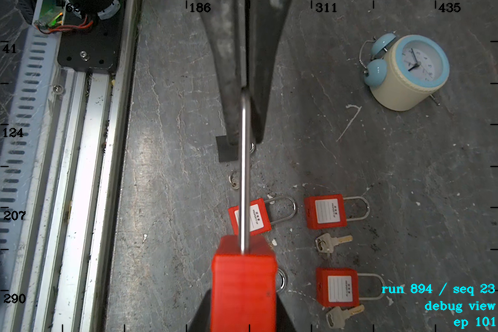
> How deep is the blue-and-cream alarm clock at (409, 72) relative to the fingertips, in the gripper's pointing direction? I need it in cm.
25.4 cm.
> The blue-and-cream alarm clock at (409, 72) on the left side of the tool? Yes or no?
No.
